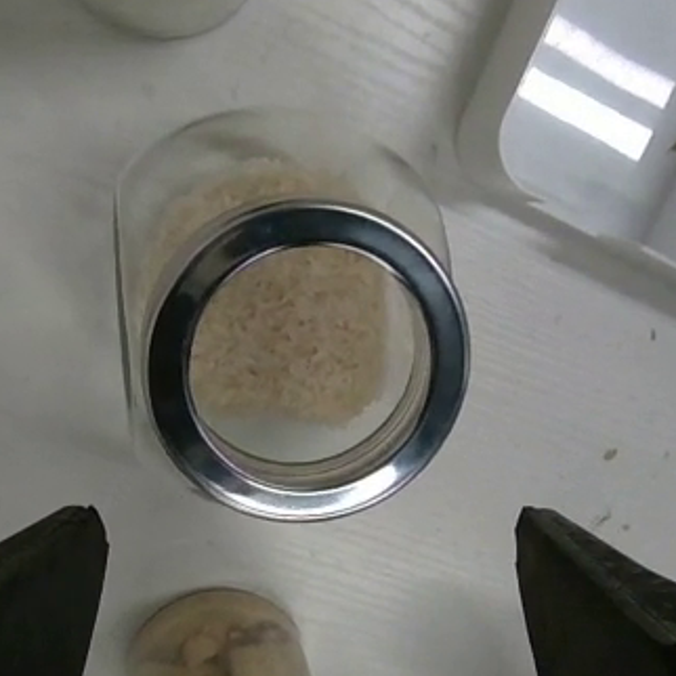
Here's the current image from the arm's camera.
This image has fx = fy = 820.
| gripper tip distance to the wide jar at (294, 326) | 111 millimeters |
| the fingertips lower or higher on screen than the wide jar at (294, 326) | lower |
